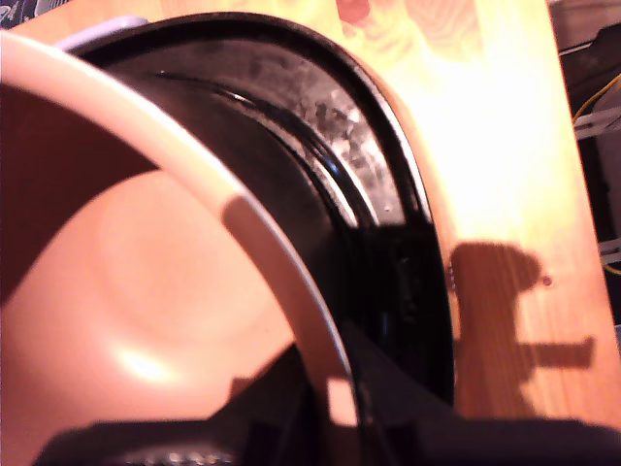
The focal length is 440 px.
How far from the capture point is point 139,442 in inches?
2.20

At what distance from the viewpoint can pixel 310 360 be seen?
0.298 ft

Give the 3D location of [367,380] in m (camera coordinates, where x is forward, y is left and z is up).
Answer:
(0.093, -0.011, -0.032)

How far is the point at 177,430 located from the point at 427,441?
0.105 ft

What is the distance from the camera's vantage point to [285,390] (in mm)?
90

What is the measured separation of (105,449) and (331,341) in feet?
0.148

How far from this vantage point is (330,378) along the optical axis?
0.091 m

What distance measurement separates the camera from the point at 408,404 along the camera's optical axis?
3.28 inches

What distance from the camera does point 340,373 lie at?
90 millimetres

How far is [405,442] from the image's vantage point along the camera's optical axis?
63 mm

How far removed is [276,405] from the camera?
85 millimetres

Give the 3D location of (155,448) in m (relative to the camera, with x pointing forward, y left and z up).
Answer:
(0.055, 0.020, -0.027)

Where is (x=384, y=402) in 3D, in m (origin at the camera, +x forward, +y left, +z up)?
(0.084, -0.014, -0.033)

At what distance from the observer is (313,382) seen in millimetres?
92

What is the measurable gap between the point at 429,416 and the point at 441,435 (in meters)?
0.025
